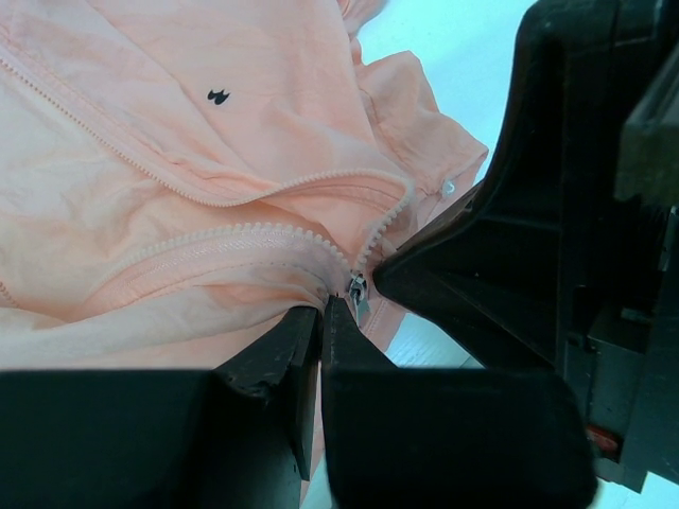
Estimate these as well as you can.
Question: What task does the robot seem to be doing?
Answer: Working a zipper on a garment

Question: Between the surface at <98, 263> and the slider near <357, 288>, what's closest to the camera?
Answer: the slider near <357, 288>

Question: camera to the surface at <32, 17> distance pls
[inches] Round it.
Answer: 10 in

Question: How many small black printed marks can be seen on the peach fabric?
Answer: There is one small black mark.

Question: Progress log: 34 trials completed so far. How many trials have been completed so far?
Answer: So far, 34 trials have been completed.

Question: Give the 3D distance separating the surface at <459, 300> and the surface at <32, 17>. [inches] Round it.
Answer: 12 in

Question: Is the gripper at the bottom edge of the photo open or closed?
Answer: The gripper is closed, with its fingertips together.

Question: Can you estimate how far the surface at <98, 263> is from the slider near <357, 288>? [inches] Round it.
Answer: 7 in

